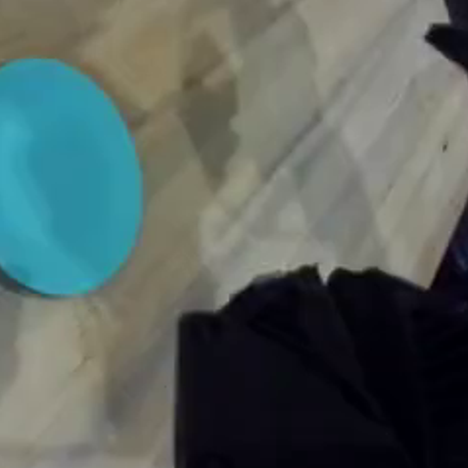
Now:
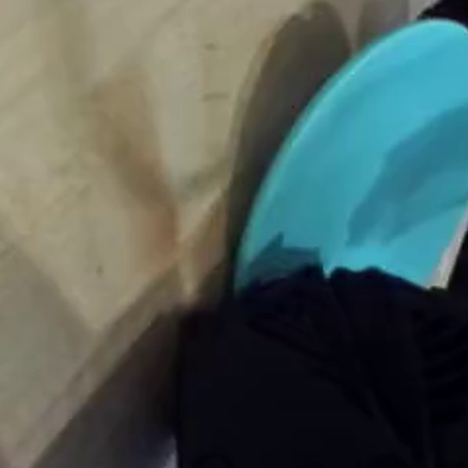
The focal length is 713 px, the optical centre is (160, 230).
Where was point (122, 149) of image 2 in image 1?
out of view
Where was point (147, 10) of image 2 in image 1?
out of view
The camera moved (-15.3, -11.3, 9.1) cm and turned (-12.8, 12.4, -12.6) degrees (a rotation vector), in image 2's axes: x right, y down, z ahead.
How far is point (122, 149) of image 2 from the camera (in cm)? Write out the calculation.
Same point in image 1: out of view, so can't triangulate
Estimated depth ~ 12.9 cm
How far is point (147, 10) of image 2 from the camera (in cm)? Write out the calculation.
Same point in image 1: out of view, so can't triangulate
Estimated depth ~ 12.8 cm
